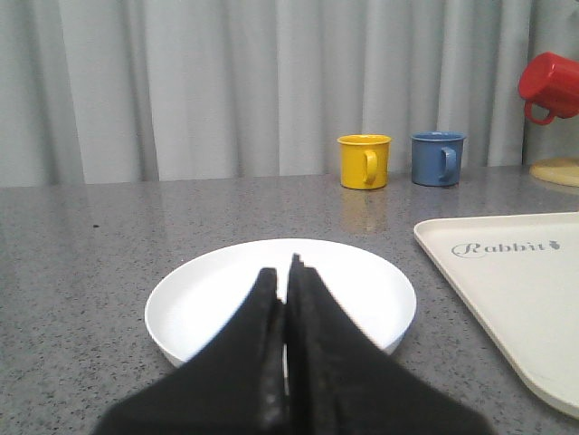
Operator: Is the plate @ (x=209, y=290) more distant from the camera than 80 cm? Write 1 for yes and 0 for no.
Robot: 0
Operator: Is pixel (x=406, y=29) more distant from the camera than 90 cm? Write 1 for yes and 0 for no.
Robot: 0
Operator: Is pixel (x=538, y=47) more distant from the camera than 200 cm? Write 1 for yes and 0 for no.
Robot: 0
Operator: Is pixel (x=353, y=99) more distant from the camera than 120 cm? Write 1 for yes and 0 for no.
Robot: 0
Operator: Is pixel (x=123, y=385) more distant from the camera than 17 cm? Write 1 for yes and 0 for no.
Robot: 1
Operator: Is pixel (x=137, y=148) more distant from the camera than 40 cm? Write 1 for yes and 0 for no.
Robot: 1
